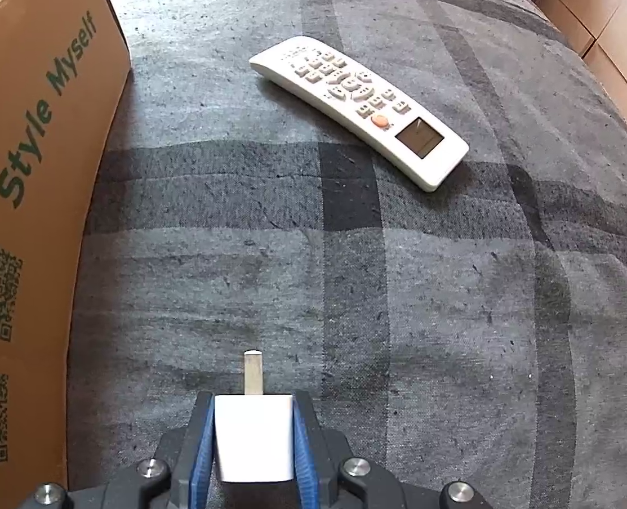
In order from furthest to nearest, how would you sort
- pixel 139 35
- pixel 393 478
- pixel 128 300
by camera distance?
1. pixel 139 35
2. pixel 128 300
3. pixel 393 478

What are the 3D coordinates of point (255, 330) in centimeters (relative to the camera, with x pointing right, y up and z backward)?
(-2.4, -3.2, -14.0)

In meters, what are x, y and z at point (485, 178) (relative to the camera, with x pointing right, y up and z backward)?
(0.101, 0.047, -0.183)

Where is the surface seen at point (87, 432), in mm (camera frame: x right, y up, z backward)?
(-97, -75, -112)

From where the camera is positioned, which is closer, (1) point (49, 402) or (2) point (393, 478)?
(2) point (393, 478)

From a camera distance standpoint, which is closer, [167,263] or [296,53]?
[167,263]

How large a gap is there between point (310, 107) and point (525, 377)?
18.3 cm

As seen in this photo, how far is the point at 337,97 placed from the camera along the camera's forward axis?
7.00 inches

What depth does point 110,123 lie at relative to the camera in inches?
6.79

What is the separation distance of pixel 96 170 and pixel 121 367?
0.11 metres

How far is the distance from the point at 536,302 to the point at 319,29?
0.23 m

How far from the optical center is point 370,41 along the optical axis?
0.23m

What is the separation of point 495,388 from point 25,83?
0.789 ft

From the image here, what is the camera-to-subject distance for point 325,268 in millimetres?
153

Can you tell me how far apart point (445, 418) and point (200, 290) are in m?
0.12

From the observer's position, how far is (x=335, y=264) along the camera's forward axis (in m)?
0.15

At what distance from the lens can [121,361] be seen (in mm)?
128

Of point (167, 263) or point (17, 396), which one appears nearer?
point (17, 396)

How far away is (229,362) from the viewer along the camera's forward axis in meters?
0.14

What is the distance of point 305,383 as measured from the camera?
13.3 cm

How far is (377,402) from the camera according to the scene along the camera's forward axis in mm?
132

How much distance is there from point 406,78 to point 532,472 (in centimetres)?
24.2

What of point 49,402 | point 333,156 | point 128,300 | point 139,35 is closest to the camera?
point 49,402
